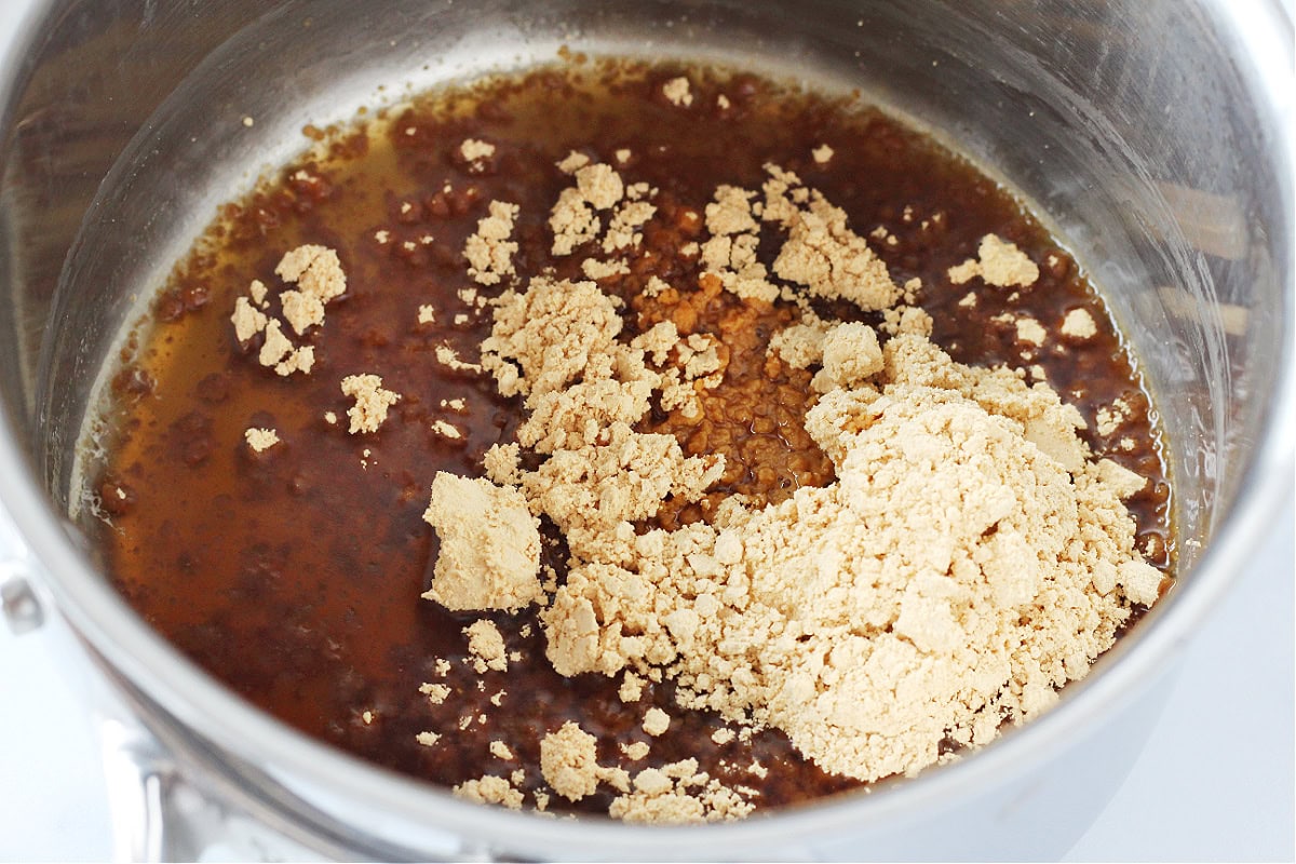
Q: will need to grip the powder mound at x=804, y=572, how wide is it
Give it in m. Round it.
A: 0.10 m
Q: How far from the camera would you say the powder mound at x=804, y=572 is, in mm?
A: 289 mm
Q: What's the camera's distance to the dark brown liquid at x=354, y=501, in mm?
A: 314 mm
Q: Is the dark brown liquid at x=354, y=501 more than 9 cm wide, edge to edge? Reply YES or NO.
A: YES
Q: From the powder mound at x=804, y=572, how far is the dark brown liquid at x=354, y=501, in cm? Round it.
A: 8 cm
